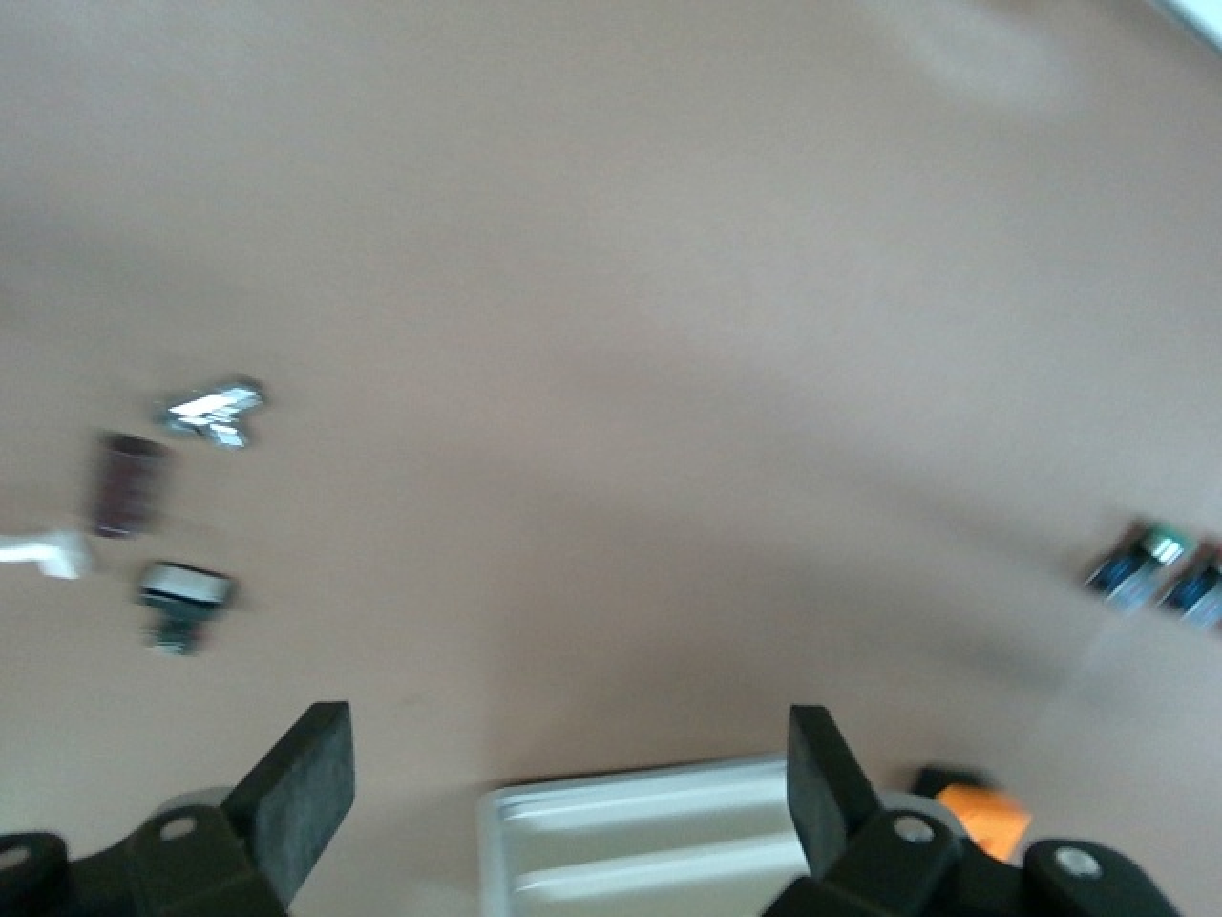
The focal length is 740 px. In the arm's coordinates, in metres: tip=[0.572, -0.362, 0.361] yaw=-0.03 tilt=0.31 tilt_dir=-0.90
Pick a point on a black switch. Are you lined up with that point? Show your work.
Black switch: pixel (186, 595)
Going straight down, the gripper lands at: (493, 393)
Offset right in the image: about -0.210 m
Offset up in the image: about -0.117 m
Image right, in the arm's axes = (cos(yaw), sin(yaw)) = (cos(-0.03), sin(-0.03)) = (1.000, -0.030)
Image up, in the arm's axes = (-sin(yaw), cos(yaw)) = (0.030, 1.000)
Move = offset right * image right + offset up * image up = -0.210 * (1.000, -0.030) + (-0.117) * (0.030, 1.000) = (-0.214, -0.111) m
New position = tip + move = (0.572, -0.362) + (-0.214, -0.111) = (0.358, -0.473) m
Distance to move = sqrt((-0.214)^2 + (-0.111)^2) = 0.241 m
Lined up (within 0.02 m)? 0.241 >= 0.02, so no
